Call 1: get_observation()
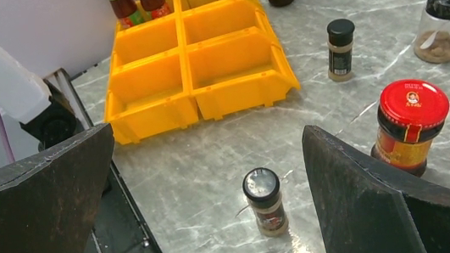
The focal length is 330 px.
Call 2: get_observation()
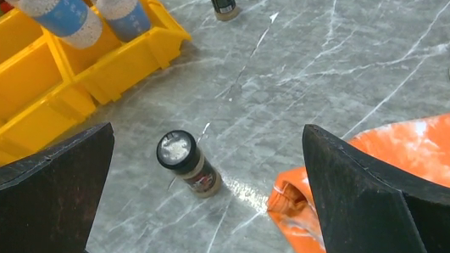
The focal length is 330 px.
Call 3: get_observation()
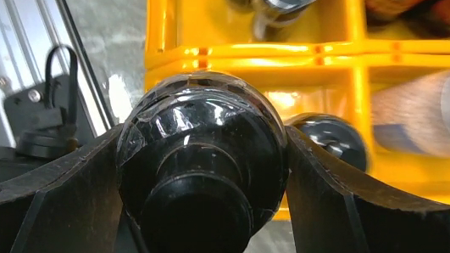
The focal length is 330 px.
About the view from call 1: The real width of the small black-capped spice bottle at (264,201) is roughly 0.04m.
